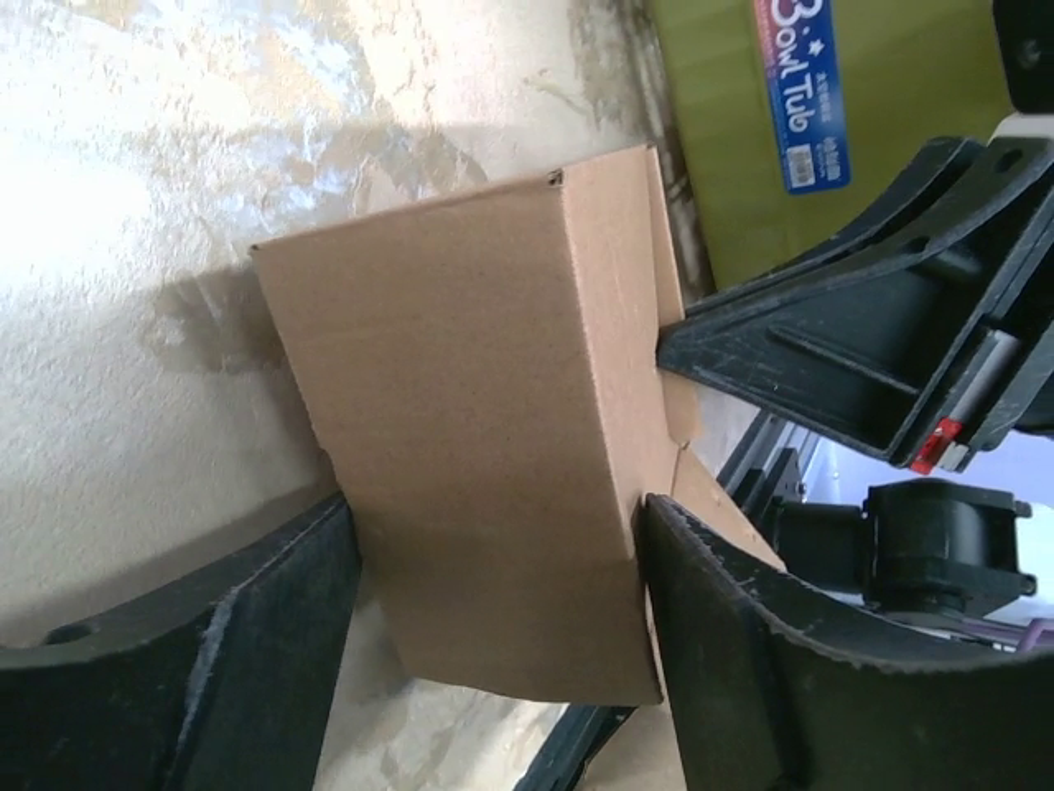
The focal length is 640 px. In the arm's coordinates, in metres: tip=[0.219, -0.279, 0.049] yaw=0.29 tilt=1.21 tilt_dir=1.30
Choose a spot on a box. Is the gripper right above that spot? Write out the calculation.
Box: at (470, 333)
Where the gripper would land: (370, 497)
Offset right in the image ≈ -0.038 m, after correcting for the viewing angle (in raw pixels, the point is right of the landing spot)
Offset up in the image ≈ 0.032 m
Image right, in the arm's axes = (cos(yaw), sin(yaw)) = (cos(0.29), sin(0.29)) = (0.958, 0.286)
Image up, in the arm's axes = (-sin(yaw), cos(yaw)) = (-0.286, 0.958)
Move = offset right · image right + offset up · image up = -0.038 · (0.958, 0.286) + 0.032 · (-0.286, 0.958) = (-0.046, 0.020) m
New position = tip + move = (0.219, -0.279) + (-0.046, 0.020) = (0.173, -0.259) m
Length of the move = √((-0.046)² + 0.020²) = 0.050 m
Lined up (within 0.02 m)? 0.050 ≥ 0.02, so no
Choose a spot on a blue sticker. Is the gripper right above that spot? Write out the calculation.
Blue sticker: at (796, 28)
Where the gripper would land: (370, 497)
Offset right in the image ≈ 0.142 m
Offset up in the image ≈ 0.184 m
Image right, in the arm's axes = (cos(yaw), sin(yaw)) = (cos(0.29), sin(0.29)) = (0.958, 0.286)
Image up, in the arm's axes = (-sin(yaw), cos(yaw)) = (-0.286, 0.958)
Move = offset right · image right + offset up · image up = 0.142 · (0.958, 0.286) + 0.184 · (-0.286, 0.958) = (0.083, 0.217) m
New position = tip + move = (0.219, -0.279) + (0.083, 0.217) = (0.302, -0.062) m
Length of the move = √(0.083² + 0.217²) = 0.232 m
Lined up (within 0.02 m)? 0.232 ≥ 0.02, so no
